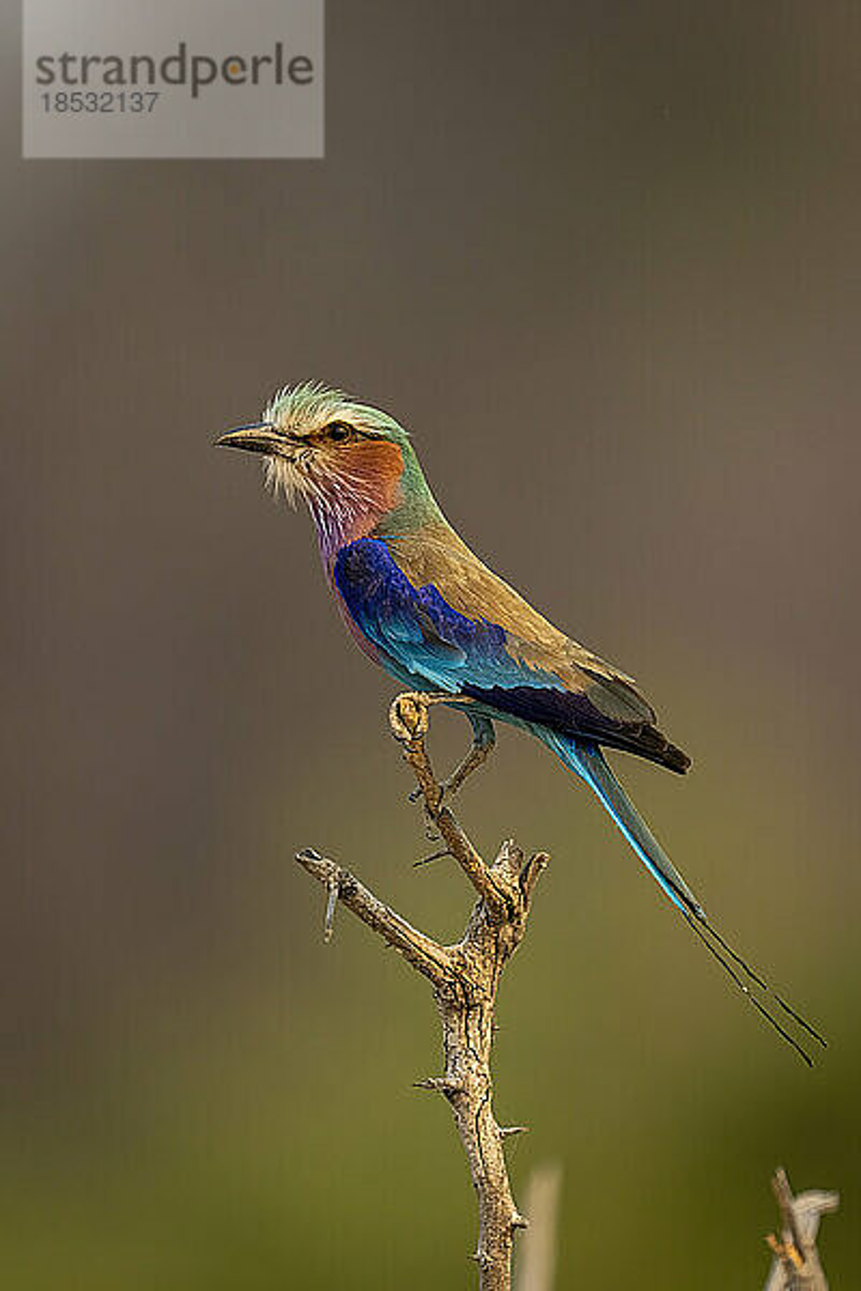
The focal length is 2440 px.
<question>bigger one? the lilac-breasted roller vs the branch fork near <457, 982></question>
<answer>lilac-breasted roller</answer>
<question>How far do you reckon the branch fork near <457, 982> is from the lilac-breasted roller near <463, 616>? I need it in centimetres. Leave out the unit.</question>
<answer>16</answer>
